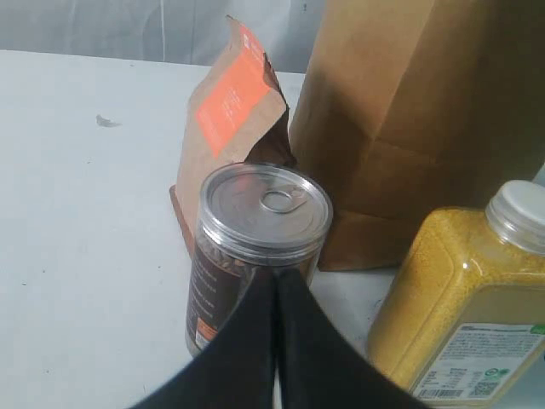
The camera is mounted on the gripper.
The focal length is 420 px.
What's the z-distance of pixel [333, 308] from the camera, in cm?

about 32.0 centimetres

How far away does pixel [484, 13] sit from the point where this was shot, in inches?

about 8.3 inches

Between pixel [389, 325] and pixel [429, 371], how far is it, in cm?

about 3.5 centimetres

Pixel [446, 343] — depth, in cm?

about 22.8 centimetres

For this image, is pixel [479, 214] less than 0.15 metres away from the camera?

no

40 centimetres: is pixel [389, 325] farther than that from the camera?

no

